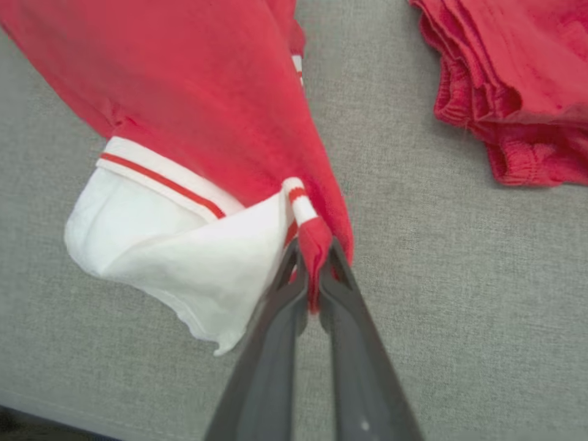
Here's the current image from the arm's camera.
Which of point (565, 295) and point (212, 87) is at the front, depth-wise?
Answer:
Point (212, 87).
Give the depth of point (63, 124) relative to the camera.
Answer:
Roughly 199 mm.
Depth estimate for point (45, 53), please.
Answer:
Roughly 171 mm.
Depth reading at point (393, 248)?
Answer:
Roughly 169 mm.
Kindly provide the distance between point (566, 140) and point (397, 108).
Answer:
Roughly 96 mm.
